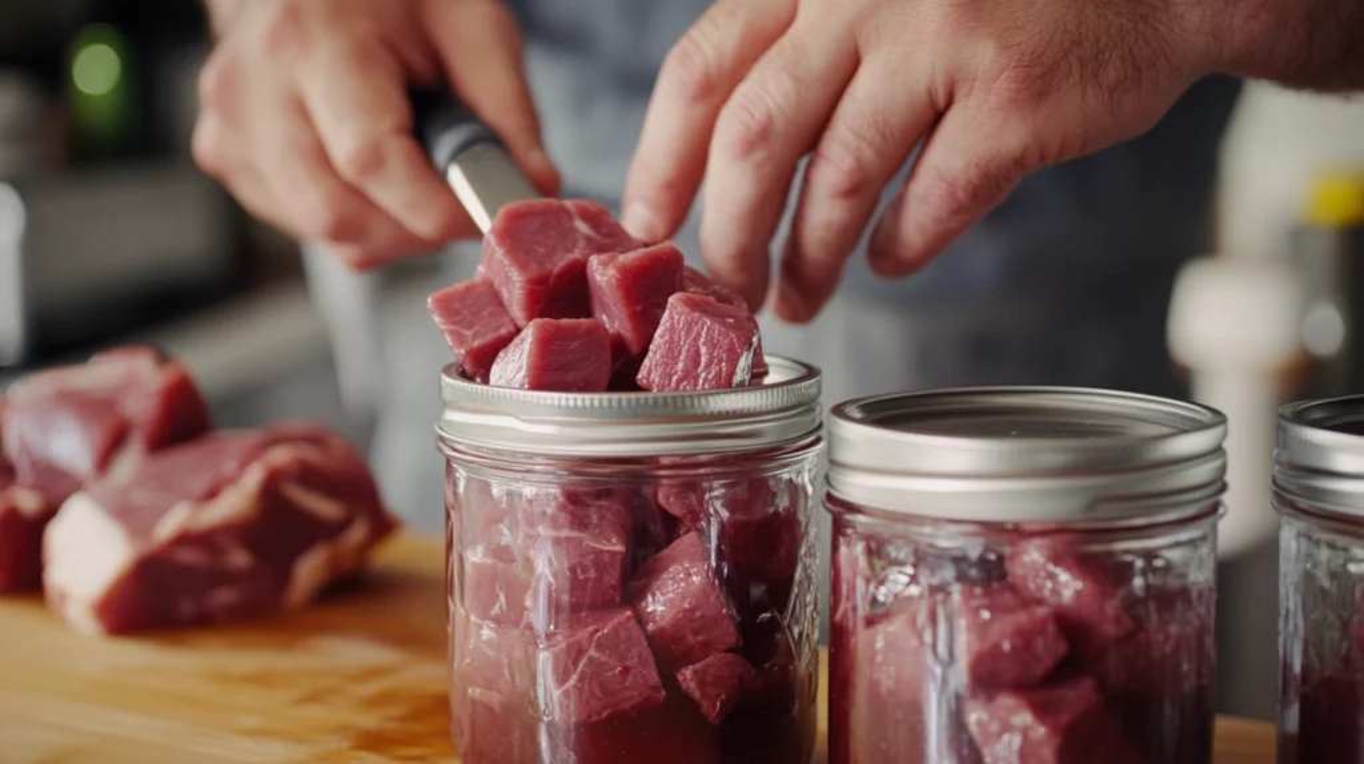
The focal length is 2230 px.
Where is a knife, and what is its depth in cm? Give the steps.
Location: (468, 156)
Opposite edges: (418, 91), (505, 204)
Size in the image = sqrt((505 - 418)^2 + (204 - 91)^2) = 143 px
Physical size ≈ 4.3 cm
Distance = focal length * physical size / size in the image = 2230 * 4.3 / 143 = 67.1 cm
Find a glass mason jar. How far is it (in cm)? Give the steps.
Location: (632, 574)
Opposite edges: (580, 762), (683, 394)
Size in the image = sqrt((683 - 580)^2 + (762 - 394)^2) = 382 px
Physical size ≈ 8.9 cm
Distance = focal length * physical size / size in the image = 2230 * 8.9 / 382 = 52.0 cm
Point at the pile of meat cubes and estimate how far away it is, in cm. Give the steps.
Location: (592, 310)
Opposite edges: (434, 294), (758, 341)
Size in the image = sqrt((758 - 434)^2 + (341 - 294)^2) = 327 px
Physical size ≈ 7.8 cm
Distance = focal length * physical size / size in the image = 2230 * 7.8 / 327 = 53.2 cm
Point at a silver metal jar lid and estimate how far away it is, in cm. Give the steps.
Location: (1024, 455)
Opposite edges: (831, 453), (1224, 455)
Size in the image = sqrt((1224 - 831)^2 + (455 - 453)^2) = 393 px
Physical size ≈ 8.4 cm
Distance = focal length * physical size / size in the image = 2230 * 8.4 / 393 = 47.7 cm
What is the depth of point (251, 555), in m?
0.72
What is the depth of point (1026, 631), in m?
0.46
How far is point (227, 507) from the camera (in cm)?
72.0
